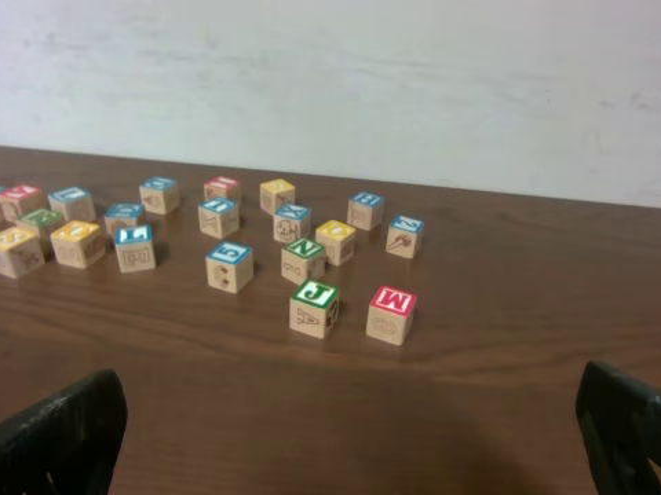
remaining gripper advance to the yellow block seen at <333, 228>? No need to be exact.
~33 cm
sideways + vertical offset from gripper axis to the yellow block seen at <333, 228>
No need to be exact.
1 cm left and 9 cm down
